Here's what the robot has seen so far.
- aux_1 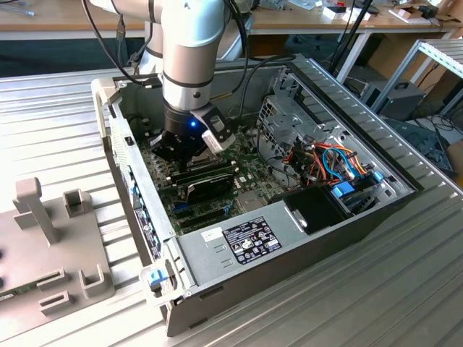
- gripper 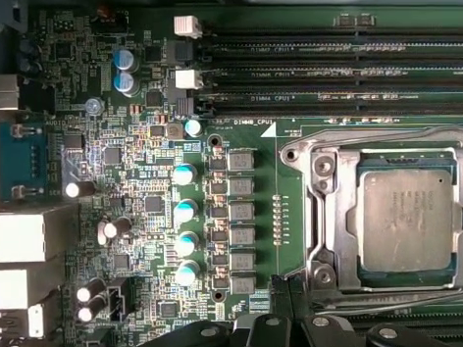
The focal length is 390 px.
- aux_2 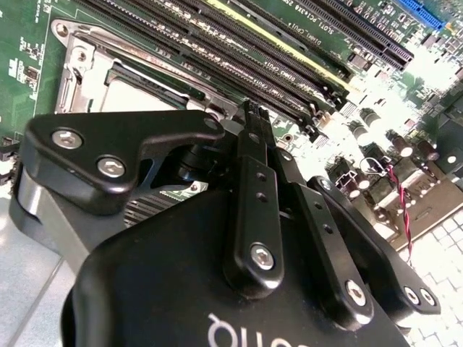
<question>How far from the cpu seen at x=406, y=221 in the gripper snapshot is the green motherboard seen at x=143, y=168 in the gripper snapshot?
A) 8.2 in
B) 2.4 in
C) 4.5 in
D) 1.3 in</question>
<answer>C) 4.5 in</answer>
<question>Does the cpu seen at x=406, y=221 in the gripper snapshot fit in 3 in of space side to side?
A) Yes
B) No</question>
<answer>A) Yes</answer>
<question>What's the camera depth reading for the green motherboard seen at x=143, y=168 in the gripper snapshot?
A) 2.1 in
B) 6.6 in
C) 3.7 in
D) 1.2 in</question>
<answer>B) 6.6 in</answer>
